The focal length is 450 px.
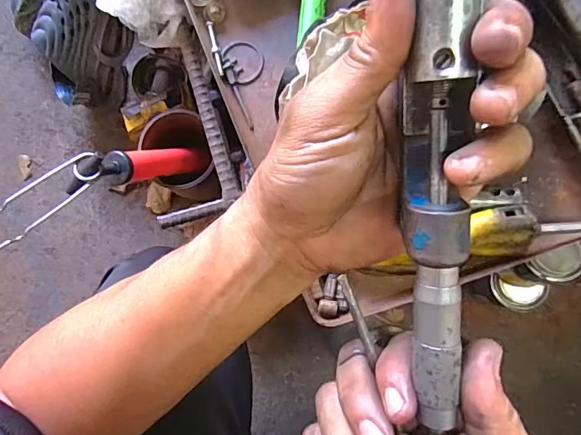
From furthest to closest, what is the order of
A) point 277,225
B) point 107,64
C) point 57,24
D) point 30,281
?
point 30,281, point 107,64, point 57,24, point 277,225

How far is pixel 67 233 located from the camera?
664mm

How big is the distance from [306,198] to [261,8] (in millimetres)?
230

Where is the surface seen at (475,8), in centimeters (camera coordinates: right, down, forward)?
(5.9, -6.9, 15.5)

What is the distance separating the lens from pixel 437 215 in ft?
0.56

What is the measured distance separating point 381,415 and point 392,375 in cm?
1.7

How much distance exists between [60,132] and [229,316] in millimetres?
595

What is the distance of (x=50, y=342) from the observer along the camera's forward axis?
0.26 metres

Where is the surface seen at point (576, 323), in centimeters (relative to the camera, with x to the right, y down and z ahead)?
(38.1, 14.2, 69.5)

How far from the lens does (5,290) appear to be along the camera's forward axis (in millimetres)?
652

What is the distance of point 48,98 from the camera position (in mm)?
677

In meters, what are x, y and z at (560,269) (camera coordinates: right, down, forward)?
(0.290, 0.055, 0.553)

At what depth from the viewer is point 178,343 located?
0.24 meters

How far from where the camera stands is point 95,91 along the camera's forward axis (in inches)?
23.16

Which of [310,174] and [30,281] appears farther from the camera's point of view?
[30,281]

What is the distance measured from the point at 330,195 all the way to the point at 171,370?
0.14 meters

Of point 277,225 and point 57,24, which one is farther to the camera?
point 57,24

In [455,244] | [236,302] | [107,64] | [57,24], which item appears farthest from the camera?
[107,64]

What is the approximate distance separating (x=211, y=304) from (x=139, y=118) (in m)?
0.41

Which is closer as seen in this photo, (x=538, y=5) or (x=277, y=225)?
(x=277, y=225)

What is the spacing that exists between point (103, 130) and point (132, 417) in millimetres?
536

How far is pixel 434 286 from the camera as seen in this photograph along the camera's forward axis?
0.18 metres

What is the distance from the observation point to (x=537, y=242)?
323 mm
